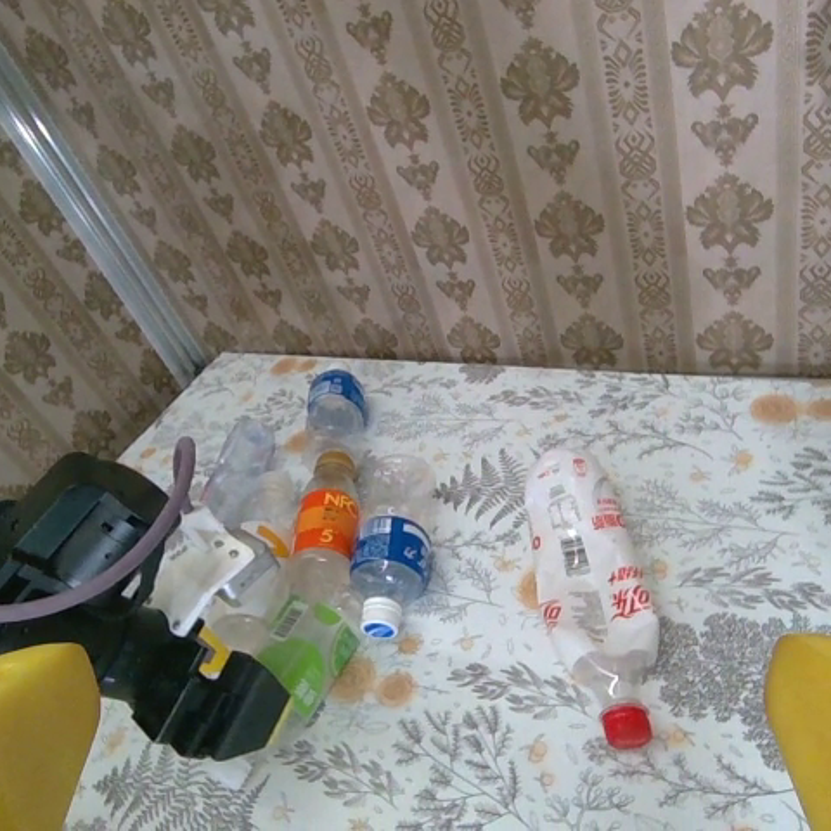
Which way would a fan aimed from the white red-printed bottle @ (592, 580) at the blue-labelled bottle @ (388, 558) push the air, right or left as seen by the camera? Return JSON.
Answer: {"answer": "left"}
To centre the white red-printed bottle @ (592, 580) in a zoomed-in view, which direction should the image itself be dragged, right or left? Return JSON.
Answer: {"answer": "left"}
